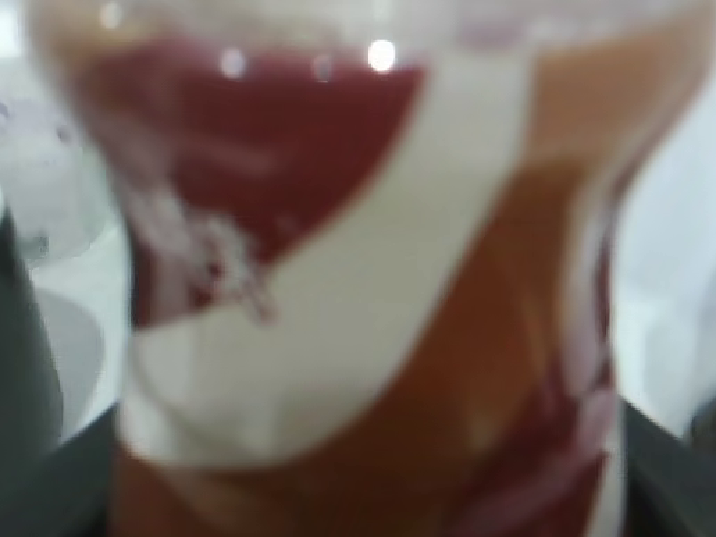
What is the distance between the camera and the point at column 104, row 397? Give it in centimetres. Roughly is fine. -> 25
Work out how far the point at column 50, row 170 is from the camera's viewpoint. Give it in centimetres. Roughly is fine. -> 25
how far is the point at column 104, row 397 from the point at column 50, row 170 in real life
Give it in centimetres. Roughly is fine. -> 8
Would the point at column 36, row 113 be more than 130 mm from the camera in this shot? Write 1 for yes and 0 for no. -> 1
